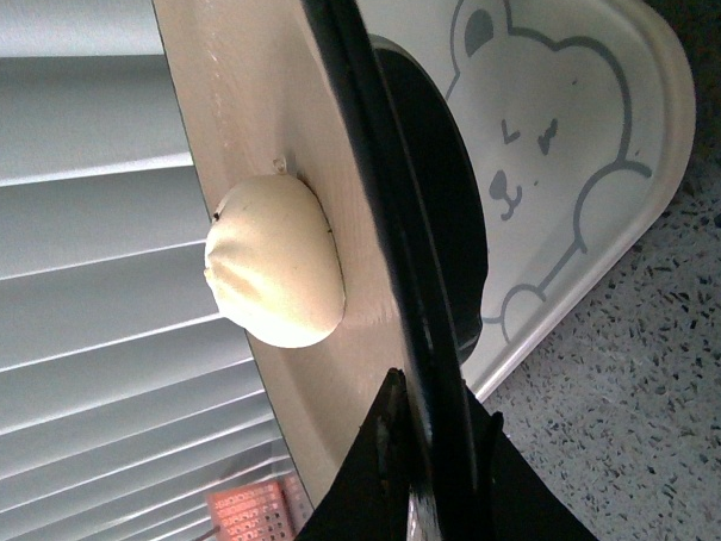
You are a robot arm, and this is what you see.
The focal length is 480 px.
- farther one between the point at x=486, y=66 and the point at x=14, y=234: point at x=14, y=234
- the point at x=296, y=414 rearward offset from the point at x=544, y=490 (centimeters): 16.5
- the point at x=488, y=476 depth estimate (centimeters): 6.7
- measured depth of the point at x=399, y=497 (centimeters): 6.6
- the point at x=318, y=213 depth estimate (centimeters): 15.4
